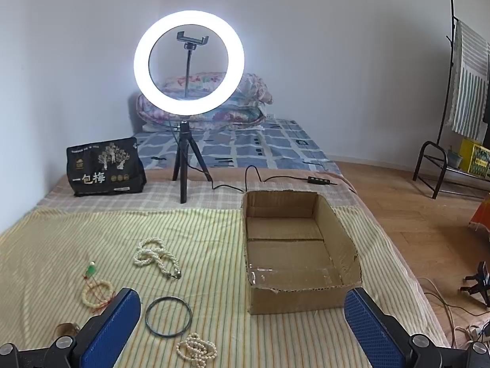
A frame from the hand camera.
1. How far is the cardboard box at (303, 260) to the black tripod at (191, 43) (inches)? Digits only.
20.0
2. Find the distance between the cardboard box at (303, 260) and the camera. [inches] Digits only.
16.6
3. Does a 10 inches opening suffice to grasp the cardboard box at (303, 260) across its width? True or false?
true
